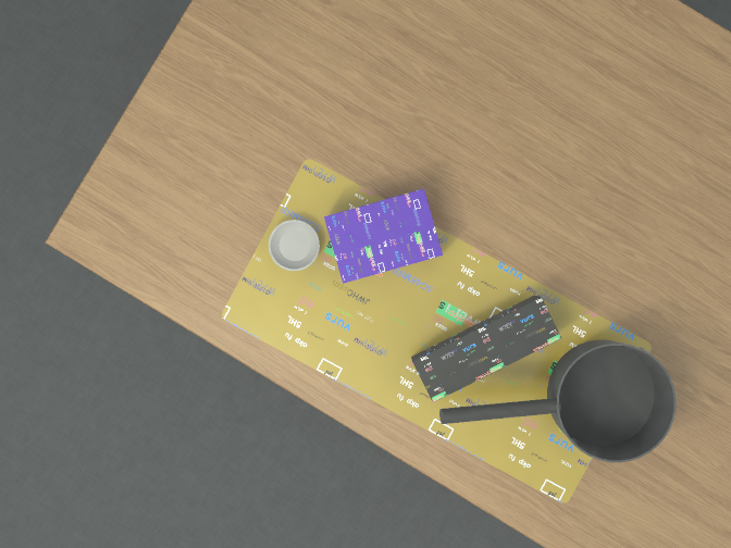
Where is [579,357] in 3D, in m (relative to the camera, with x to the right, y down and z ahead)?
(0.303, 0.118, 1.345)

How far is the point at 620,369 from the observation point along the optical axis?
4.707ft

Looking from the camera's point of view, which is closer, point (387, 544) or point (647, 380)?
point (647, 380)

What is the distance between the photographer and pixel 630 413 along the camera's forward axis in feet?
4.708

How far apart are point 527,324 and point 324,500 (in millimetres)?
887

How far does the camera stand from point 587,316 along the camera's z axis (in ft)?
4.720

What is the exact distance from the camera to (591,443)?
1.437 m

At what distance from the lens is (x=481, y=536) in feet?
6.801

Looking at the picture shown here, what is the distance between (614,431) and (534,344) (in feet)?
0.662

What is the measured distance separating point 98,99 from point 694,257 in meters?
1.307

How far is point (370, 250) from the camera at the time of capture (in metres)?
1.388

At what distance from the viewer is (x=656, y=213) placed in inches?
56.48

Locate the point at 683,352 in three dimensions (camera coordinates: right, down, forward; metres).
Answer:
(0.483, 0.120, 1.436)

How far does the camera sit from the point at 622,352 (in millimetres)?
1434

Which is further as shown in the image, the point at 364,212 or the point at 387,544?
the point at 387,544

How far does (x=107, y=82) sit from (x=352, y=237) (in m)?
0.951

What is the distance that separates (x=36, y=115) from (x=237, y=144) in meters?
0.835

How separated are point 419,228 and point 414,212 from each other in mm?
25

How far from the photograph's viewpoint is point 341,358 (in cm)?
144.8

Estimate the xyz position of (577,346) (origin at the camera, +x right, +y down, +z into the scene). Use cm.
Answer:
(32.0, 10.9, 143.3)
